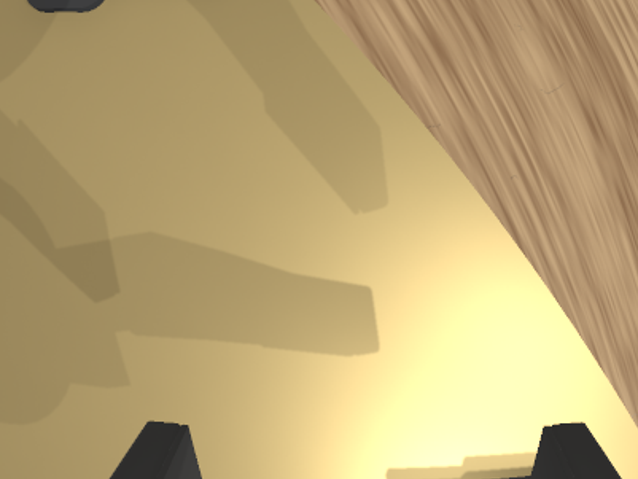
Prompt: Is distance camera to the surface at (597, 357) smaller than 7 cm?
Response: no

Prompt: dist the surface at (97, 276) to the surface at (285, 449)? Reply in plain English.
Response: About 7.8 cm apart.

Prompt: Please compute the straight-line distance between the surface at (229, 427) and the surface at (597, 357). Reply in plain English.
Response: Just about 13.3 cm.

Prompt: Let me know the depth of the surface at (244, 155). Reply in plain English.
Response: Estimated at 13.3 cm.

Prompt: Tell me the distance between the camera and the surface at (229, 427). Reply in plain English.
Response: The depth is 14.1 cm.

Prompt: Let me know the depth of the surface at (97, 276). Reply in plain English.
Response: It's 13.1 cm away.

